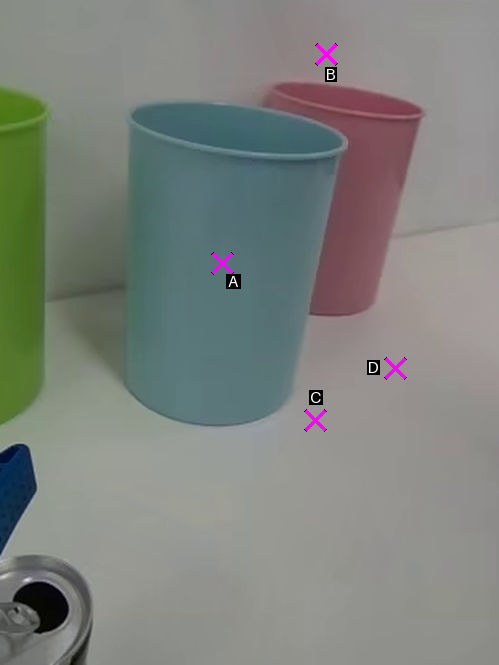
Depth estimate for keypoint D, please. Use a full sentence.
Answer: In this image, the depth of keypoint D is roughly 61.5 centimetres.
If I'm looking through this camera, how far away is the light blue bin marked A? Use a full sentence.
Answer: The range from the camera to the light blue bin marked A is 43.7 centimetres.
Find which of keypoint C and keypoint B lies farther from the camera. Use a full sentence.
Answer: Between keypoint C and keypoint B, the more distant from the lens is keypoint B.
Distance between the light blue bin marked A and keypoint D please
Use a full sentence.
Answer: Taking depth into account, the light blue bin marked A and keypoint D are 25.4 centimetres apart.
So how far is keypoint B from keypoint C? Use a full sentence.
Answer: The real-world distance between keypoint B and keypoint C is approximately 42.2 centimetres.
